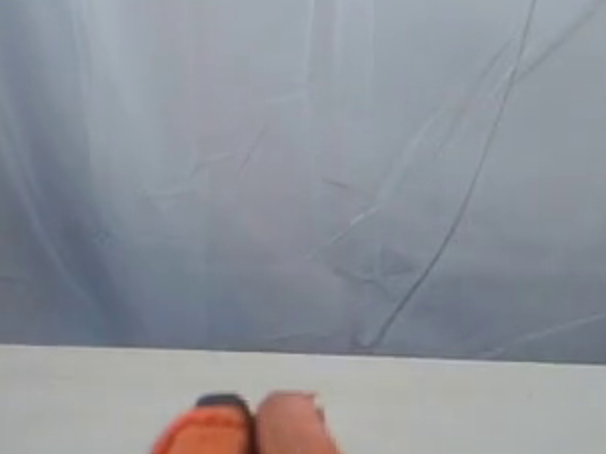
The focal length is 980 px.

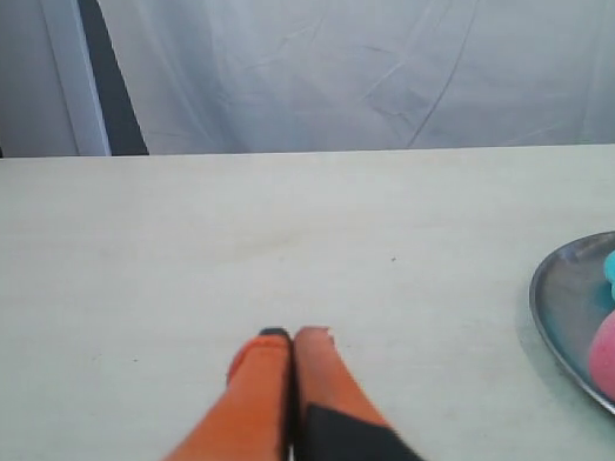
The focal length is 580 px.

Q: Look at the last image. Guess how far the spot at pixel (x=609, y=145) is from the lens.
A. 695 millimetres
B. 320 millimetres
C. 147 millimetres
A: A.
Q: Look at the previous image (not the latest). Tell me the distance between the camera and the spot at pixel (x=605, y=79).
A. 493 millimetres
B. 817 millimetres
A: B.
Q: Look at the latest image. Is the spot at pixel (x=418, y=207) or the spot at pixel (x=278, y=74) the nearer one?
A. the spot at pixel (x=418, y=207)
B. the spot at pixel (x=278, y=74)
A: A.
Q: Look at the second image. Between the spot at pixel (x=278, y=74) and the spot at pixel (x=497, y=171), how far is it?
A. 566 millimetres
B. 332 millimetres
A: B.
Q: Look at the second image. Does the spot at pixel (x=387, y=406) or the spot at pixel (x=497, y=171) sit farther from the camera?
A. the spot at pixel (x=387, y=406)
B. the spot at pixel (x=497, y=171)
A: B.
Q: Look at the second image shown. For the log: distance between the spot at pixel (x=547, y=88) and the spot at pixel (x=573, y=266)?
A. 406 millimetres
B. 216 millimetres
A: A.
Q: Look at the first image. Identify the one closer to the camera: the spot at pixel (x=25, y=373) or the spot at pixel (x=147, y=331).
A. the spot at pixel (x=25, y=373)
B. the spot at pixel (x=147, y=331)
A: A.
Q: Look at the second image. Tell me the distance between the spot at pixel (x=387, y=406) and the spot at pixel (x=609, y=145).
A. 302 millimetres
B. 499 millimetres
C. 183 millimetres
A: B.
